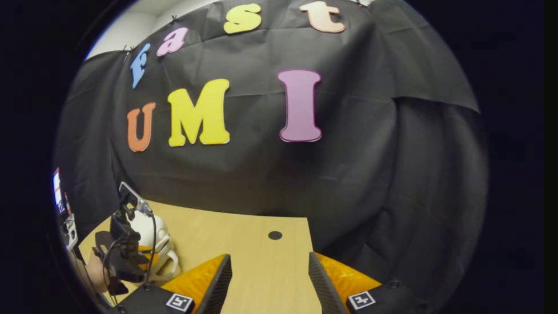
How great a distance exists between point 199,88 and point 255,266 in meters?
0.824

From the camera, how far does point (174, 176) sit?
2.646 feet

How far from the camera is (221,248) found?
583mm

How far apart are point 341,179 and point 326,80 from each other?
1.586 feet

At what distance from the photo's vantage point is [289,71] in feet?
2.290

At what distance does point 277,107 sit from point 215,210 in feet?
1.979

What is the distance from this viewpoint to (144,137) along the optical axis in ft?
2.650

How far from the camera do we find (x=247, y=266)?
0.507 metres

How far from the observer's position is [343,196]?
81.0cm

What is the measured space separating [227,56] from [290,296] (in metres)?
1.034

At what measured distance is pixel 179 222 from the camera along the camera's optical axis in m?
0.729

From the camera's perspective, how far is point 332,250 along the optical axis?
2.966 ft

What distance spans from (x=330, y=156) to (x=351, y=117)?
0.696 feet

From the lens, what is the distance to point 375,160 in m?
0.773

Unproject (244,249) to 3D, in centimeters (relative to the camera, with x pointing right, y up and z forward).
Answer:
(-12.1, -37.5, 59.3)

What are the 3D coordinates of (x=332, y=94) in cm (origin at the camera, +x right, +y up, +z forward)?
(22.0, 30.0, 72.1)

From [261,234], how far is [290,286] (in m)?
0.301

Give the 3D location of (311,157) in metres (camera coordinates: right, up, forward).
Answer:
(0.134, 0.000, 0.769)
